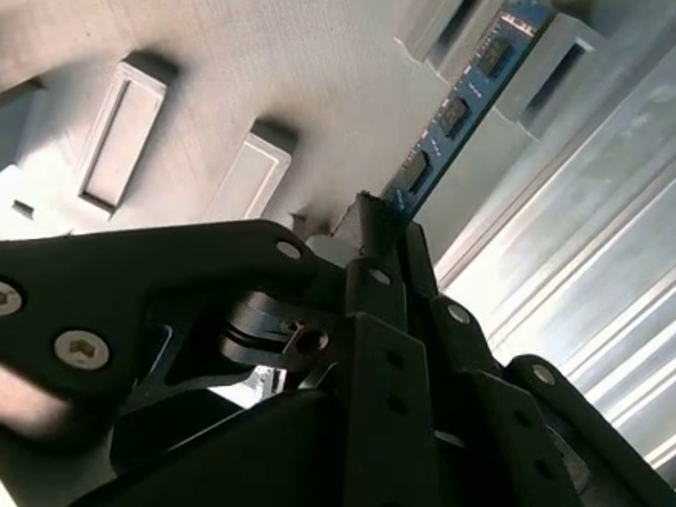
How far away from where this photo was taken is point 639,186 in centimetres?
23.6

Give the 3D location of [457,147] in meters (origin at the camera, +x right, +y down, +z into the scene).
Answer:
(0.030, -0.026, 0.152)

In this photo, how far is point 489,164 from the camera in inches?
8.92

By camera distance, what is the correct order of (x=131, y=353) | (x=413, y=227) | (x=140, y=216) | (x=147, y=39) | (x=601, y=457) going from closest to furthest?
(x=131, y=353), (x=601, y=457), (x=413, y=227), (x=147, y=39), (x=140, y=216)

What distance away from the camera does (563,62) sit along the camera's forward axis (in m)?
0.190

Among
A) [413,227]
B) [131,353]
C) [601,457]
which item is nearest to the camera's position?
[131,353]

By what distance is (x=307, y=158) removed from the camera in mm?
227

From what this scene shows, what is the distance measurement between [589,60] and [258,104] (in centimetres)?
10.9

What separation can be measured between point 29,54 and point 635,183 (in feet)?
0.740

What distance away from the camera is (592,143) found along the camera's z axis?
0.227 m

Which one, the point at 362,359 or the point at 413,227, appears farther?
the point at 413,227

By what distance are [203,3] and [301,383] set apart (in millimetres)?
144

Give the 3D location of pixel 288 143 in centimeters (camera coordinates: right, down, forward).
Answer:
(-1.8, -4.0, 22.1)

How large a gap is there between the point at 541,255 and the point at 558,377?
0.136m

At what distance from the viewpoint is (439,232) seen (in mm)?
239

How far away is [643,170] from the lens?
0.763ft

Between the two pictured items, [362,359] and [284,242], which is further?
[284,242]

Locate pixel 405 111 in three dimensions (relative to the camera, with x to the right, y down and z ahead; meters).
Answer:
(0.024, -0.050, 0.218)

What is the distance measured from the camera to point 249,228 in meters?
0.120

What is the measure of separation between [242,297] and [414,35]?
4.77 inches

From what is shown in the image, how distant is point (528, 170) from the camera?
232 millimetres

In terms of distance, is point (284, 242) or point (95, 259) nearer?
point (95, 259)
